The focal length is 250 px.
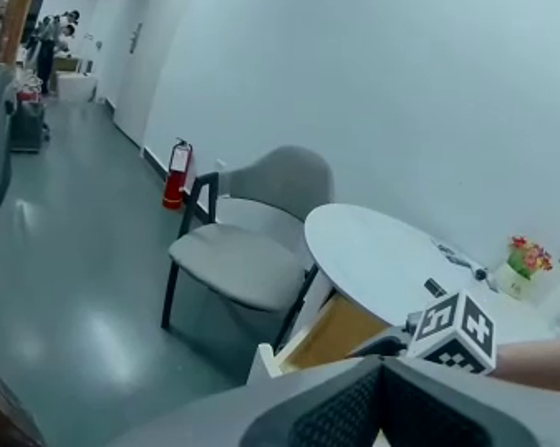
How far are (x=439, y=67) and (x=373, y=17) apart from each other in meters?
0.388

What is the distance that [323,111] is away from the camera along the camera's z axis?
105.2 cm

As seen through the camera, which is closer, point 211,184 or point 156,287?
point 211,184

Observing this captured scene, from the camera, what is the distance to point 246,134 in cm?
139.6

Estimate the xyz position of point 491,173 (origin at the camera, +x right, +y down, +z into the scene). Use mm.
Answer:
(693, -188, 629)

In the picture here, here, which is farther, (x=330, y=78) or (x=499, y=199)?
(x=330, y=78)

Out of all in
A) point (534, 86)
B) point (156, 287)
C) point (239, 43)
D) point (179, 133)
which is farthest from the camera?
point (179, 133)

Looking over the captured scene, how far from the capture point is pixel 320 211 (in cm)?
63.6

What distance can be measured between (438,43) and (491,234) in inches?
29.75

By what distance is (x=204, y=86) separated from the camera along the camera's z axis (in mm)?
1633

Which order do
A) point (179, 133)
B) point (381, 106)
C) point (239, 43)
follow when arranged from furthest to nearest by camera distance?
point (179, 133) → point (239, 43) → point (381, 106)

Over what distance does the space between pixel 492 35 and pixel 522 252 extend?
796 mm

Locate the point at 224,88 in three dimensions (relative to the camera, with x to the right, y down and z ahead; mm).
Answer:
(-372, -804, 1495)

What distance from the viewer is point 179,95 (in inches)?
73.16

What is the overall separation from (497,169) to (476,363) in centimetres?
78.1

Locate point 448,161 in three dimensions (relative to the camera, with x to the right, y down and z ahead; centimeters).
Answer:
(57.4, -23.4, 72.8)

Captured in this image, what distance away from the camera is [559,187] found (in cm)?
46.9

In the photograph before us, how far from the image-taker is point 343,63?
3.147ft

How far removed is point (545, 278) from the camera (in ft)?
1.647

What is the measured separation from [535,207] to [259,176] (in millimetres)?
1045

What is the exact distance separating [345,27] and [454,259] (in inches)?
42.54

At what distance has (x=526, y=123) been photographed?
0.522 meters

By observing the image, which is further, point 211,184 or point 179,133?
point 179,133
